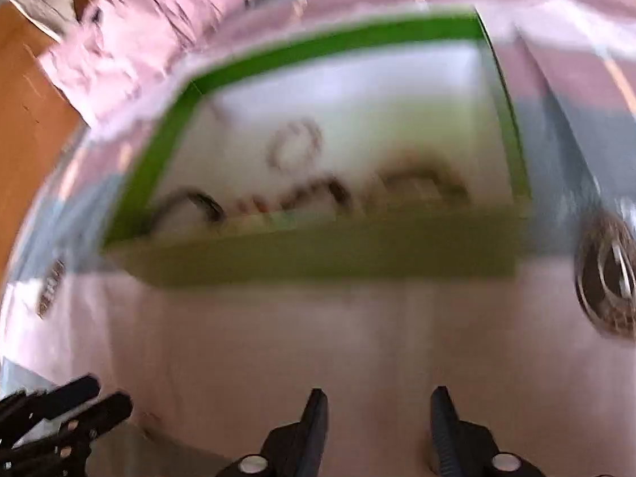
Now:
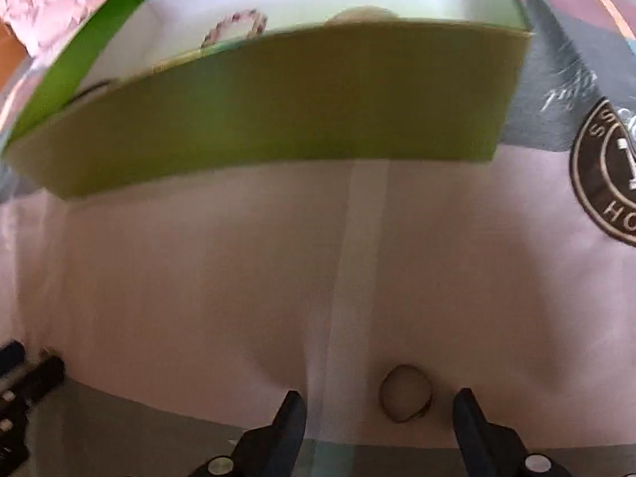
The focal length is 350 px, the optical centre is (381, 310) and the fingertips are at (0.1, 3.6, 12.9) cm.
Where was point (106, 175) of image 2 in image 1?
[192, 279]
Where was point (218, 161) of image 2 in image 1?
[291, 279]
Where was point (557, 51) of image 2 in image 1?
[567, 155]
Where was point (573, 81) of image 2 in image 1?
[579, 188]
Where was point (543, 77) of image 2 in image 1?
[556, 184]
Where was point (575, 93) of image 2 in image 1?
[581, 200]
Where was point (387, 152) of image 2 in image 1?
[425, 272]
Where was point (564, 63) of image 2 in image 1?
[573, 168]
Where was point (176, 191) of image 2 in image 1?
[256, 298]
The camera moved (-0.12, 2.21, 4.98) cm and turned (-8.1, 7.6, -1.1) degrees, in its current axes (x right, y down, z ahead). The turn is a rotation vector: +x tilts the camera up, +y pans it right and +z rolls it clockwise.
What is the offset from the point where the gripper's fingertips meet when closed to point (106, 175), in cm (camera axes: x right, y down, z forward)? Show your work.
Same point in image 1: (192, 279)
Lens distortion: too large to triangulate
Estimated depth ≈ 14.0 cm
Right of the camera ≈ -15.5 cm
Down from the camera ≈ -7.6 cm
Offset = (right, down, depth) - fingertips = (-15.5, -7.6, 14.0) - (0.1, 3.6, 12.9) = (-15.6, -11.2, 1.1) cm
Between the fingers? no
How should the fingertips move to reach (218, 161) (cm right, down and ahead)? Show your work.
Same point in image 1: (291, 279)
Lens distortion: too large to triangulate
Estimated depth ≈ 14.4 cm
Right of the camera ≈ -7.8 cm
Down from the camera ≈ -7.1 cm
Offset = (right, down, depth) - fingertips = (-7.8, -7.1, 14.4) - (0.1, 3.6, 12.9) = (-7.9, -10.7, 1.5) cm
Between the fingers? no
